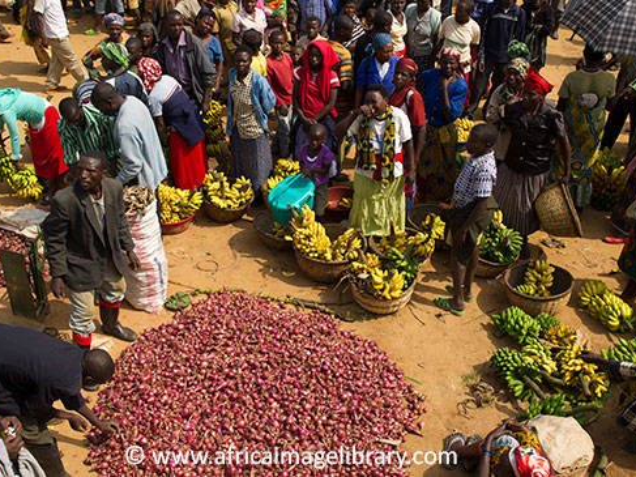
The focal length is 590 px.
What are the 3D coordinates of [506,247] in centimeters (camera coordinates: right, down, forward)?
(192, 9, 618)

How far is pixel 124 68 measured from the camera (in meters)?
6.22

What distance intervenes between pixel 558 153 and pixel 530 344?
2.45 m

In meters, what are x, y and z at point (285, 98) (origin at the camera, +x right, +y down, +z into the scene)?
(-0.42, -1.77, 7.51)

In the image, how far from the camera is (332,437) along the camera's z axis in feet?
14.2

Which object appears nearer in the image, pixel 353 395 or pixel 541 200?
pixel 353 395

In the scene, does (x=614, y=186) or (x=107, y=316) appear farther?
(x=614, y=186)

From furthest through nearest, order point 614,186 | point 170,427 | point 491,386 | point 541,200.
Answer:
point 614,186 > point 541,200 > point 491,386 > point 170,427

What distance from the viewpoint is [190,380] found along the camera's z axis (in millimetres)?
4629

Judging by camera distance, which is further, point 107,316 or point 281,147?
point 281,147

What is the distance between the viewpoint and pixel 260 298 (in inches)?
228

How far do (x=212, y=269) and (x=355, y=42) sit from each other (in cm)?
403

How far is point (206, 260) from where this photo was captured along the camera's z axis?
6391 mm

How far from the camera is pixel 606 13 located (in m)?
6.15

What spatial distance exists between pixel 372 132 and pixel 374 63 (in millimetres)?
1479

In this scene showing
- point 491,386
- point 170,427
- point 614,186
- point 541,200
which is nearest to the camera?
point 170,427

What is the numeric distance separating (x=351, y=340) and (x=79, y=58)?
875cm

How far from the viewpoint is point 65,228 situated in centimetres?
430

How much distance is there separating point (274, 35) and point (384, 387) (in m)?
4.40

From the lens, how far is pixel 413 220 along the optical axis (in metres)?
6.74

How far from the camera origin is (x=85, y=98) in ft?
19.5

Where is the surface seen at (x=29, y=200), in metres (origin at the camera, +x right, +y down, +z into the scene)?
(-3.53, -0.46, 7.12)

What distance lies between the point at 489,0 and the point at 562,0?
404 cm
